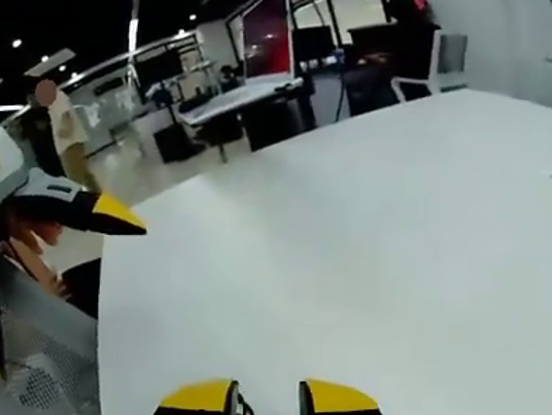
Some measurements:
Question: the depth at the point at <350, 297>? Roughly is fine.
Answer: 0.22 metres

Question: Distance from camera to the point at <309, 265> minus distance to the point at <504, 318>: what is it? Roughly is fine.
Answer: 0.11 metres

Question: distance from camera to the point at <379, 65>? Roughly is fine.
Answer: 1.73 metres

Question: Depth of the point at <253, 179> from the viewer? Roughly is fine.
Answer: 0.48 metres

